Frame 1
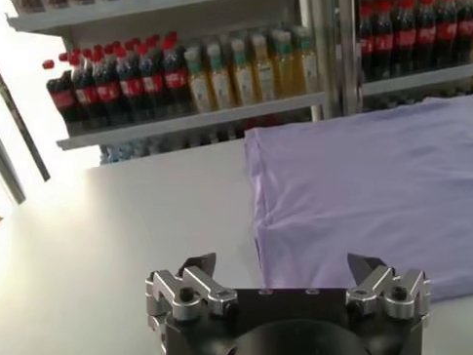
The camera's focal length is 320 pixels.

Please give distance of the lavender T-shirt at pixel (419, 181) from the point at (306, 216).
14.4 cm.

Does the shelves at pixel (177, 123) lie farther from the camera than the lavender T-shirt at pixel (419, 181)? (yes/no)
Yes.

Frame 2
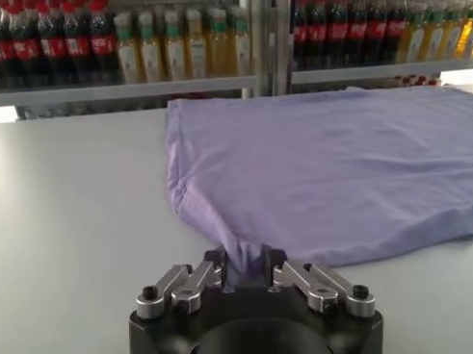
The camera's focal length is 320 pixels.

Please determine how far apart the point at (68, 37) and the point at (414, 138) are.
93.9 cm.

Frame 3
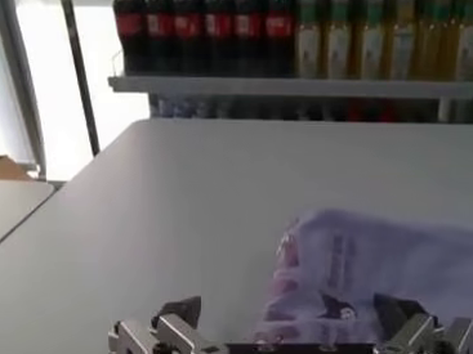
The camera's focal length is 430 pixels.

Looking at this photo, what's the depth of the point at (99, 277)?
29.4 cm.

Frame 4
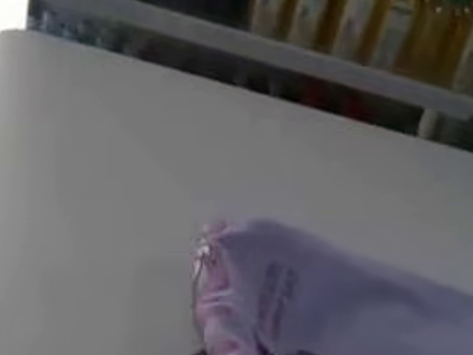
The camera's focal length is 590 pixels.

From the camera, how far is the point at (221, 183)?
35.8 cm.

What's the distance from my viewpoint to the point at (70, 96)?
40.2 cm.

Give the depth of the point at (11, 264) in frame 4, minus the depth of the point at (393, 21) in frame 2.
-83.7 cm.

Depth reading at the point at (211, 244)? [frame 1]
33.5 cm.

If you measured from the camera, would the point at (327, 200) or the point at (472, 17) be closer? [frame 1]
The point at (327, 200).

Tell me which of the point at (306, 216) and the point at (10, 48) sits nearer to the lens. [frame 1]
The point at (306, 216).

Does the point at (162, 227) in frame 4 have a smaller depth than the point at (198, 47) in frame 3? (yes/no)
Yes.

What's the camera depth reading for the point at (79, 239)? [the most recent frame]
28.0 cm.

